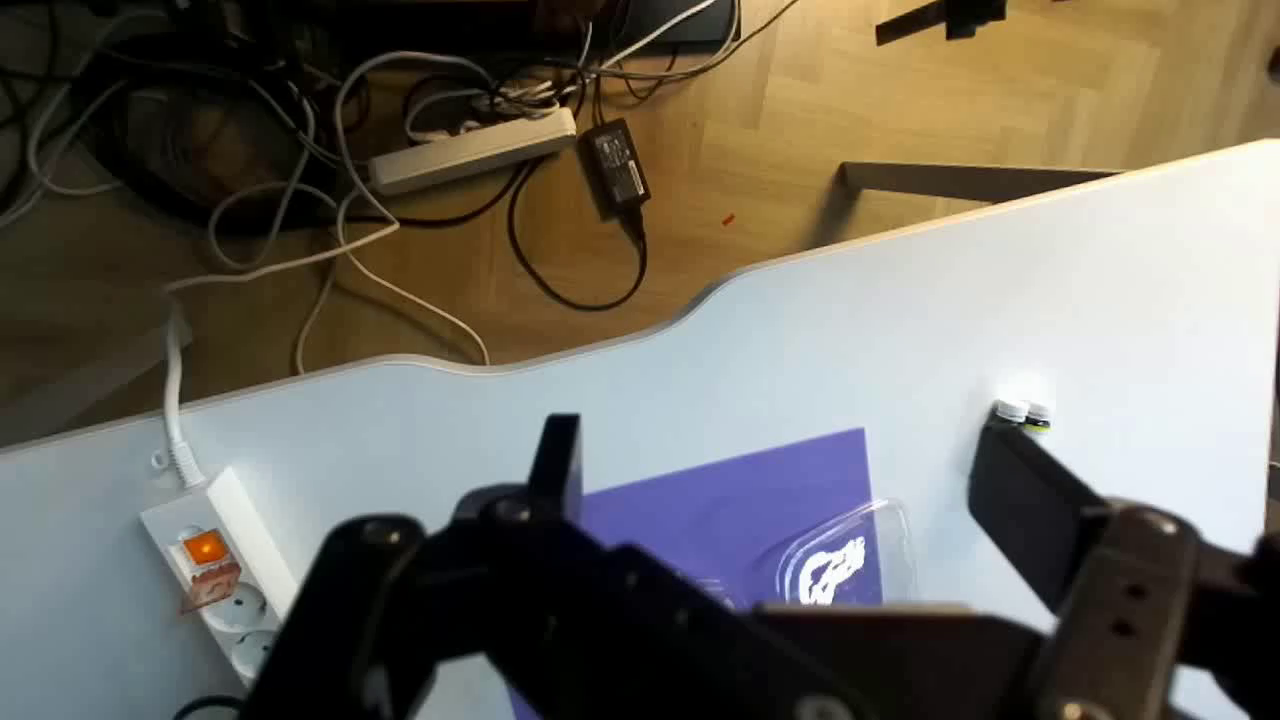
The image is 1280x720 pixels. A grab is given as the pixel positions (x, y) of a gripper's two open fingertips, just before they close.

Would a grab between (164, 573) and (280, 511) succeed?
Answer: Yes

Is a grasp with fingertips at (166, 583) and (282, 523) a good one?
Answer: Yes

